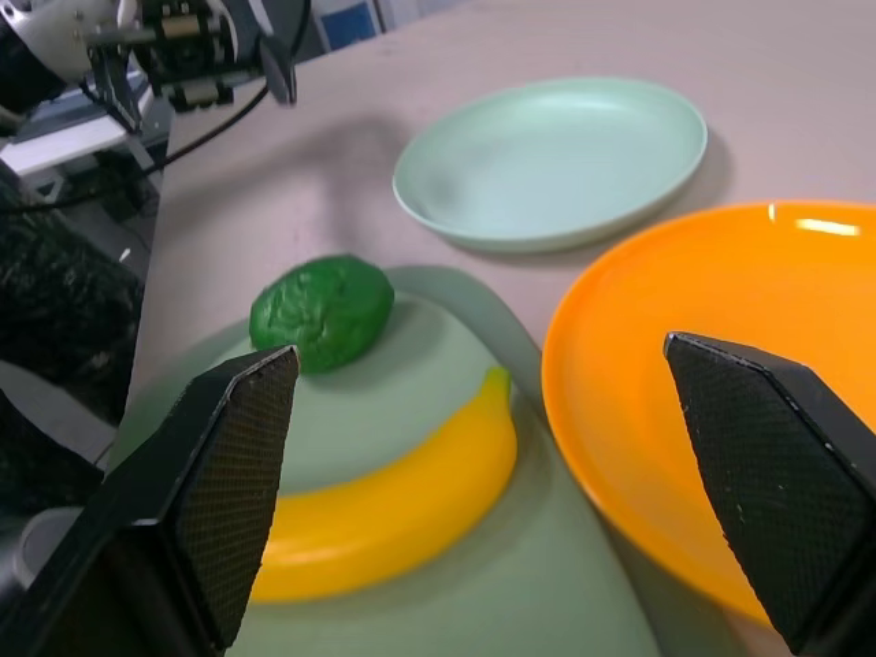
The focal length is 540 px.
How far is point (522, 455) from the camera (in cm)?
21.1
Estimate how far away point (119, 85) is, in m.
0.26
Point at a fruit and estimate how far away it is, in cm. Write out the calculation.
Position in the image: (330, 307)
Edges: (273, 284), (375, 340)
Size in the image = sqrt((375 - 273)^2 + (340 - 284)^2) = 116 px
True size: about 5.5 cm
Depth = focal length * true size / size in the image = 540 * 5.5 / 116 = 25.6 cm
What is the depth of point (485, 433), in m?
0.20
